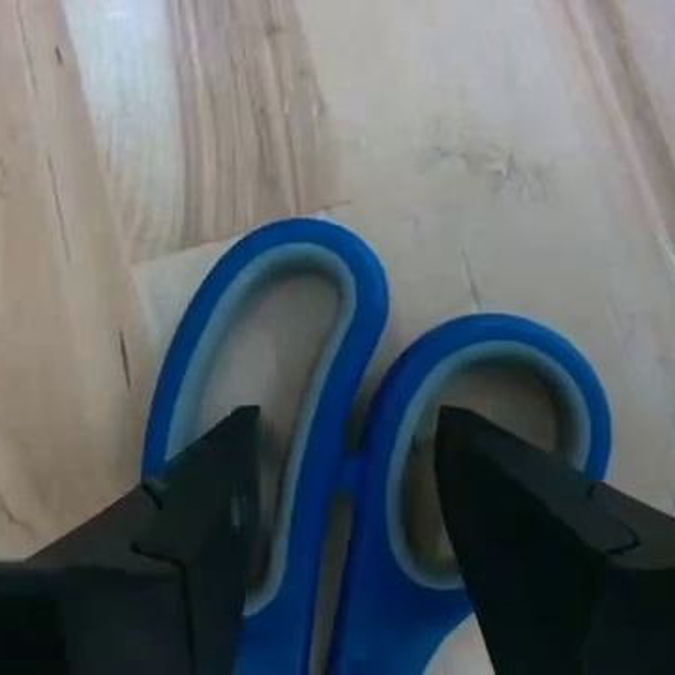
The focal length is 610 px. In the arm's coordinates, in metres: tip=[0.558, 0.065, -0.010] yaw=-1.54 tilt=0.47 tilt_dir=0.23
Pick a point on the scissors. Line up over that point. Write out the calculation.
Scissors: pixel (377, 479)
Going straight down, the gripper lands at: (362, 437)
Offset right in the picture: about 0.003 m
Offset up in the picture: about -0.005 m
Picture right, in the arm's axes = (cos(yaw), sin(yaw)) = (cos(-1.54), sin(-1.54)) = (0.031, -1.000)
Picture up, in the arm's axes = (-sin(yaw), cos(yaw)) = (1.000, 0.031)
Move = offset right * picture right + offset up * picture up = 0.003 * (0.031, -1.000) + (-0.005) * (1.000, 0.031) = (-0.005, -0.003) m
Target = tip + move = (0.558, 0.065) + (-0.005, -0.003) = (0.553, 0.062) m
Distance to move = sqrt((-0.005)^2 + (-0.003)^2) = 0.006 m
Lined up to begin with (within 0.02 m)? 0.006 < 0.02, so yes
